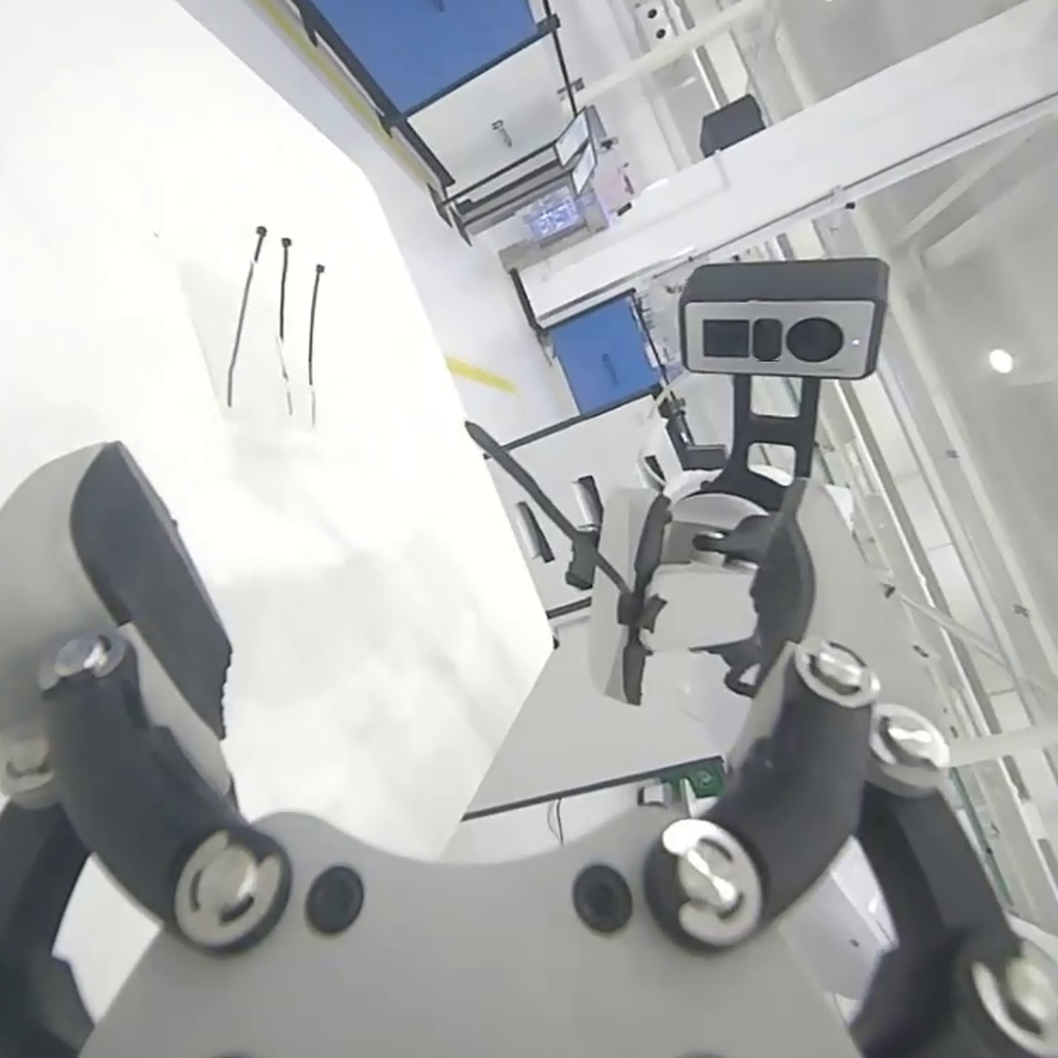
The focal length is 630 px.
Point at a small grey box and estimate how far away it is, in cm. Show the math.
Pixel: (744, 315)
Endpoints: (780, 374), (785, 262)
Apparent size = √((785 − 780)² + (374 − 262)²) = 112 px
True size ≈ 4.3 cm
Distance from the camera = focal length × true size / apparent size = 630 × 4.3 / 112 = 24.2 cm
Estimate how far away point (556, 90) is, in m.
3.264
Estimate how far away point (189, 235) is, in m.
0.363
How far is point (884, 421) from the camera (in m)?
4.573
